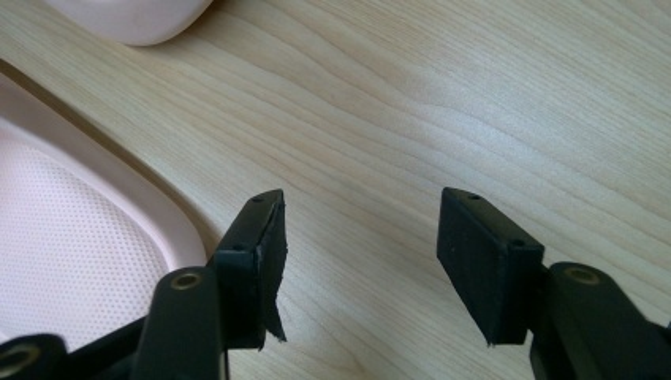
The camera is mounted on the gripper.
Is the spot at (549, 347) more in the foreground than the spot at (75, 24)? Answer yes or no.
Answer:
Yes
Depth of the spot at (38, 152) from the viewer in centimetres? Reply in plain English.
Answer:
Maybe 15.0 cm.
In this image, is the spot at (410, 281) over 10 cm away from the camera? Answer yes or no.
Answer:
Yes
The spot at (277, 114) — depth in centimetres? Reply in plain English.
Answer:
About 17.3 cm from the camera.
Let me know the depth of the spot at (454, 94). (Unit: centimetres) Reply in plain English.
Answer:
Close to 16.9 cm.
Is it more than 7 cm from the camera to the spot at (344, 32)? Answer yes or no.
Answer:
Yes
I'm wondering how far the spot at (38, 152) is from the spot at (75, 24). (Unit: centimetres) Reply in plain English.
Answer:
My estimate is 8.4 cm.
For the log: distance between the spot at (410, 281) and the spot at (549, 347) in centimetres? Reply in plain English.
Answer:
~9.7 cm
